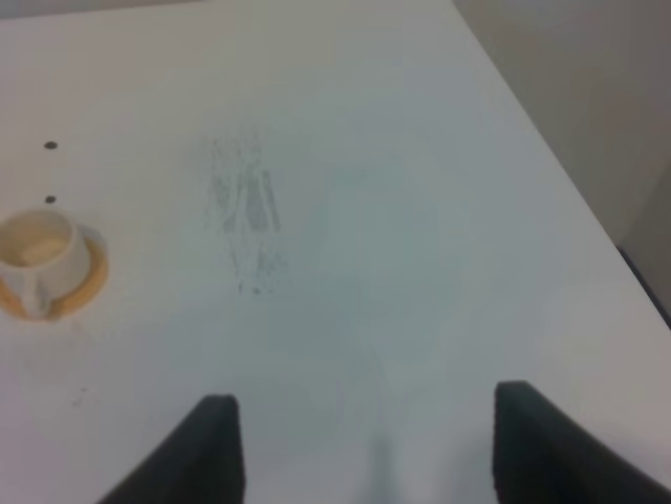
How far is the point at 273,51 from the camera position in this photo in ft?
1.991

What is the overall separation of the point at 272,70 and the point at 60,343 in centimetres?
31.8

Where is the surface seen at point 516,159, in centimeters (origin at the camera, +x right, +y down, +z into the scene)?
(14.9, -7.9, 51.6)

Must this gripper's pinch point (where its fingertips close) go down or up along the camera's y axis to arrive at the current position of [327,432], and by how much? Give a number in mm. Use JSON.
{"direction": "down", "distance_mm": 68}

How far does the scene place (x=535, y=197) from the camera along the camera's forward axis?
1.597ft

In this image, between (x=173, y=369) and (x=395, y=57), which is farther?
(x=395, y=57)

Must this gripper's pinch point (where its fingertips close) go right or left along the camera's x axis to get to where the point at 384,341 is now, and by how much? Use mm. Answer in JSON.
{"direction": "right", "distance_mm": 28}

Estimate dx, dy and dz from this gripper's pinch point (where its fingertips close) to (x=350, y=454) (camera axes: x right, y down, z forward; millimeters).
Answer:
(5, 78, 230)

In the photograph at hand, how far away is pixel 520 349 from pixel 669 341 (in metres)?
0.097

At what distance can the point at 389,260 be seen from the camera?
44.3cm

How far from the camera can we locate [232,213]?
1.535 feet

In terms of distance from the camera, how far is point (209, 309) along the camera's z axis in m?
0.410

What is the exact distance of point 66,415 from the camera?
0.358m

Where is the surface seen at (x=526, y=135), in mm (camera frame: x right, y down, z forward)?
(163, -101, 535)

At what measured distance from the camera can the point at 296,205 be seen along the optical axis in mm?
475

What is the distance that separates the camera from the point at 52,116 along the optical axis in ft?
1.758

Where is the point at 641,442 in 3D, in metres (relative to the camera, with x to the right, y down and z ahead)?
(0.049, 0.030, 0.102)

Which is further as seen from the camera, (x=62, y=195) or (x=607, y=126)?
(x=607, y=126)

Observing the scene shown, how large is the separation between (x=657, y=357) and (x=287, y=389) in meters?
0.231

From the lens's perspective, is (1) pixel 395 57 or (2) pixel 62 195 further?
(1) pixel 395 57

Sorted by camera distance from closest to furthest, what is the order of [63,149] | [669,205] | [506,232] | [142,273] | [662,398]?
[662,398] < [142,273] < [506,232] < [63,149] < [669,205]

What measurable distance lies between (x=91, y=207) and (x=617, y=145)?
728 millimetres

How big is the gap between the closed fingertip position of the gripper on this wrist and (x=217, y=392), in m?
0.266

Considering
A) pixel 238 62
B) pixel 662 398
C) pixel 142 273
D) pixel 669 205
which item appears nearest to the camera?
pixel 662 398

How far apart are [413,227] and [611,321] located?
0.146m

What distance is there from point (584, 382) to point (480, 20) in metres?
0.491

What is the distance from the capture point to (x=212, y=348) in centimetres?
39.1
